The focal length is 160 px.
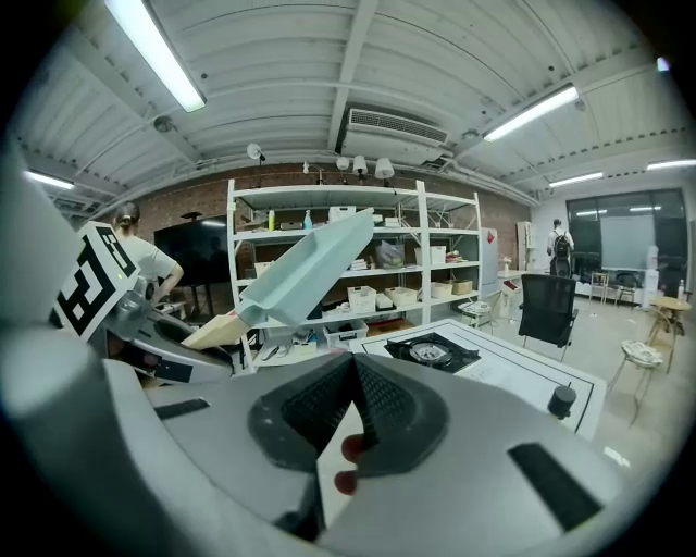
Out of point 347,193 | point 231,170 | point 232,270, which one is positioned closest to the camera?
point 232,270

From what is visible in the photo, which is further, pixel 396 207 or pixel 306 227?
pixel 396 207

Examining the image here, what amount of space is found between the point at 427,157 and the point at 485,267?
6.073 ft

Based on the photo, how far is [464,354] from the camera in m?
0.397

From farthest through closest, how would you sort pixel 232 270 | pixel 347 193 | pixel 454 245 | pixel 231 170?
pixel 454 245 > pixel 231 170 > pixel 347 193 > pixel 232 270

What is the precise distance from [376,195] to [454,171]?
5.842 feet

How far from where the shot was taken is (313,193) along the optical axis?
156.4 centimetres

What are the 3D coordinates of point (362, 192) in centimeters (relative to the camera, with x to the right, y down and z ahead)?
(11.6, -86.7, 160.0)

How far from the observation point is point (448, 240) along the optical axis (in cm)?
251.9

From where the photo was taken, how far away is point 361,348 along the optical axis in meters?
0.674

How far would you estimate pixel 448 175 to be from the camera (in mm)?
2404

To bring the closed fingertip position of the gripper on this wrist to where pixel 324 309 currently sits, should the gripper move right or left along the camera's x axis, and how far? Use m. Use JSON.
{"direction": "left", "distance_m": 0.295}

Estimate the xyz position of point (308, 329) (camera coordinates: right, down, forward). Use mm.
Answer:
(-559, 698, 2028)

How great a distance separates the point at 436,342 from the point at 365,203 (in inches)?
77.13

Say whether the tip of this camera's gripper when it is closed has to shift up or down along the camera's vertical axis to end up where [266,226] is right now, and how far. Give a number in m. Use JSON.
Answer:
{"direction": "up", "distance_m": 0.577}

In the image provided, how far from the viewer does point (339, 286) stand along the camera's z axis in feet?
7.406

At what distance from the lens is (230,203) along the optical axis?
4.319ft

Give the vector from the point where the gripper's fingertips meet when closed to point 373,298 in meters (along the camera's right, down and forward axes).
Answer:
(0.229, 0.183, 1.525)

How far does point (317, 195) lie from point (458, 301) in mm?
2681

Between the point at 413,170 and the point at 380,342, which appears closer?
the point at 380,342

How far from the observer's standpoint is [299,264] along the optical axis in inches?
12.67

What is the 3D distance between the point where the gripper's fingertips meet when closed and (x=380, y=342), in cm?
67.5

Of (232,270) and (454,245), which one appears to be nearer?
(232,270)

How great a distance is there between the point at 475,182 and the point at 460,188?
12.79 inches

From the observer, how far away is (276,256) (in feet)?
6.749

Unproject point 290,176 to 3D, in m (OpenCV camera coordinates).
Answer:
(-0.853, -1.387, 2.035)

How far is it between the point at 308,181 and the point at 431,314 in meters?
2.794
